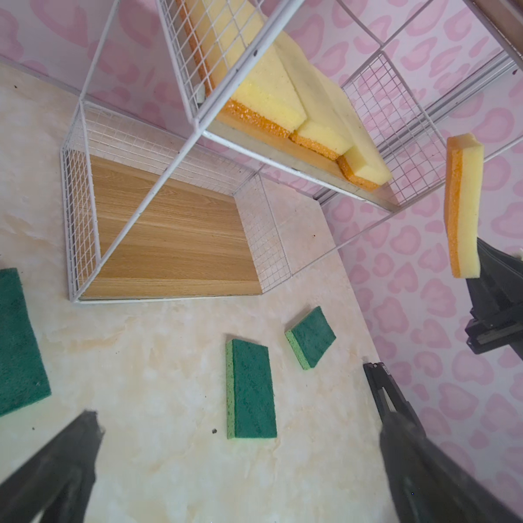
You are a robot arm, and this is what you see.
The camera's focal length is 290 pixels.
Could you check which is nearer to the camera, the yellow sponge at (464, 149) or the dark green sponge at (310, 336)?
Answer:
yellow sponge
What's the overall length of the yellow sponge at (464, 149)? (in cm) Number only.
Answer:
12.2
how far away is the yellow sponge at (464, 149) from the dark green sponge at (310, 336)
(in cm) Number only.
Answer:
36.5
